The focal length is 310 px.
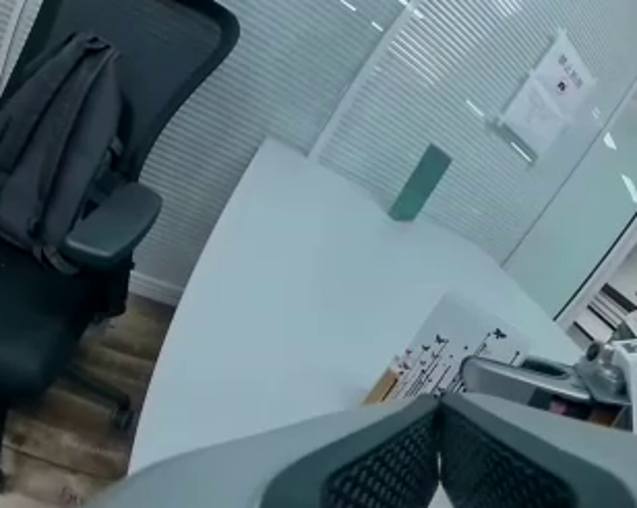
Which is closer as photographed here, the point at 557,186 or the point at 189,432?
the point at 189,432

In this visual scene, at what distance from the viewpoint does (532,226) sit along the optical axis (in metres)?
1.28

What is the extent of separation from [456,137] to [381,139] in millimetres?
291

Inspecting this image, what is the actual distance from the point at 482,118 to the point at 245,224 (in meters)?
0.99

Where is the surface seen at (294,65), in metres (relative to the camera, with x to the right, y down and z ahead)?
(-0.105, -0.569, 0.908)

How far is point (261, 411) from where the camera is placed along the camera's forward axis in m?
0.25

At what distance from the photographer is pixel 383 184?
1.12 meters

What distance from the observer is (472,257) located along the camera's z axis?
1026 millimetres

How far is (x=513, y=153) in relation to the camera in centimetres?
108.0

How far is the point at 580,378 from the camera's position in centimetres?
17.9

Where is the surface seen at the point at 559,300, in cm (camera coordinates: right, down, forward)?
(155.5, 34.1, 163.8)

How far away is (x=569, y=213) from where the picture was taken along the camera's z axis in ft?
4.18

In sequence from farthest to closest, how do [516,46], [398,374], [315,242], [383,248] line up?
1. [516,46]
2. [383,248]
3. [315,242]
4. [398,374]

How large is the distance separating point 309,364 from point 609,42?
1.70 meters

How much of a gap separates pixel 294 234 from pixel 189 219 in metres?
0.73

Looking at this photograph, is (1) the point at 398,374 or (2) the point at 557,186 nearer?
(1) the point at 398,374

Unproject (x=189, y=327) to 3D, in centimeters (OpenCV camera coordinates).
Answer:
(-11.6, 6.4, 28.9)

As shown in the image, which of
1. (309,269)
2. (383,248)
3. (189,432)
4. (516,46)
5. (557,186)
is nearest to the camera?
(189,432)

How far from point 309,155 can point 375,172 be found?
24.0 cm

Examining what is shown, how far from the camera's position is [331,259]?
529 millimetres

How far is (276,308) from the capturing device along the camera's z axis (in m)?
0.36

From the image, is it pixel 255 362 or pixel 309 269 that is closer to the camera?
pixel 255 362

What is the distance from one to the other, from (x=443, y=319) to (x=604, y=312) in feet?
8.99
